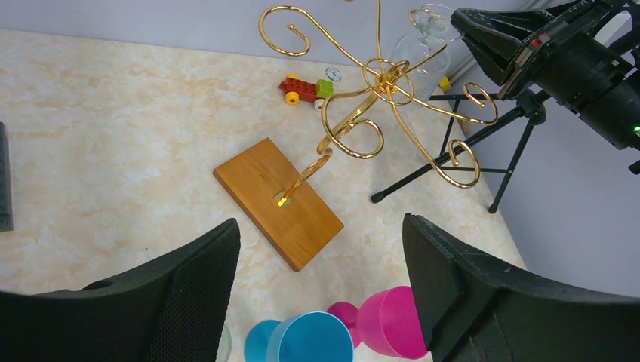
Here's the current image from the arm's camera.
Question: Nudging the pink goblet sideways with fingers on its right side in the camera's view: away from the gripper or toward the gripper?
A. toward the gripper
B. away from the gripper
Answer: A. toward the gripper

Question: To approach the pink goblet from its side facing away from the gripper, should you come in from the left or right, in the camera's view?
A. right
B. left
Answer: A. right

